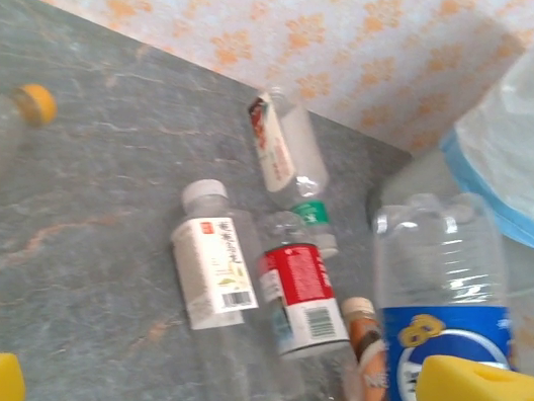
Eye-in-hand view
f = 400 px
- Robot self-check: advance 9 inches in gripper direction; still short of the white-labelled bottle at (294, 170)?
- yes
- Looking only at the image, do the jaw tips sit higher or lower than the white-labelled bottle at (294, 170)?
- lower
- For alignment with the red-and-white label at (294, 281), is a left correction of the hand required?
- no
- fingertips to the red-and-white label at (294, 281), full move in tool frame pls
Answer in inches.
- right: 2.6 inches / down: 4.7 inches / forward: 8.7 inches
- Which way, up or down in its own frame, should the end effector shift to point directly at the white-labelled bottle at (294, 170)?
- down
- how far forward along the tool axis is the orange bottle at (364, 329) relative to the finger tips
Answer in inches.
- 9.5 inches
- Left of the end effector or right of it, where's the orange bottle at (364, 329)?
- right
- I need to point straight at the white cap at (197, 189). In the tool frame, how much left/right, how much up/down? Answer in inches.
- left: 0.8 inches / down: 2.1 inches
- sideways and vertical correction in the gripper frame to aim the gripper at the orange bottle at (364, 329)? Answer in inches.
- right: 5.7 inches / down: 7.5 inches
